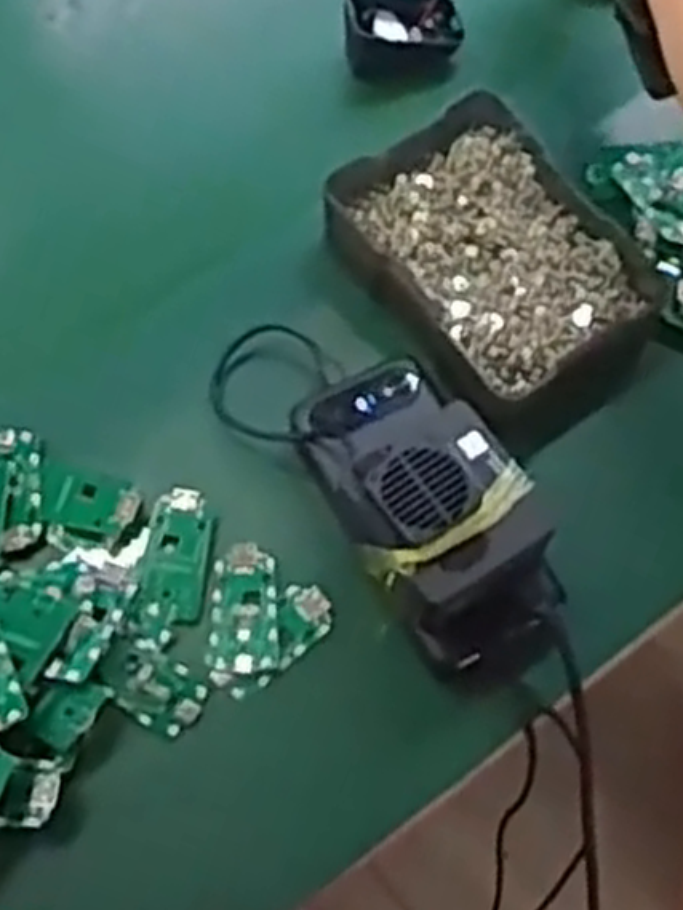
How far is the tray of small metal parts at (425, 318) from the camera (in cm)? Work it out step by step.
Edges: (395, 144), (611, 400)
True size ≈ 17.7 cm
Apparent size = √((611 − 395)² + (400 − 144)²) = 335 px
Focal length ≈ 1250 px
Depth = focal length × true size / apparent size = 1250 × 17.7 / 335 = 66.0 cm
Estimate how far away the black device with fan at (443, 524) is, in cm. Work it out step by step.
Edges: (351, 374), (531, 664)
True size ≈ 15.9 cm
Apparent size = √((531 − 351)² + (664 − 374)²) = 341 px
Depth = focal length × true size / apparent size = 1250 × 15.9 / 341 = 58.3 cm
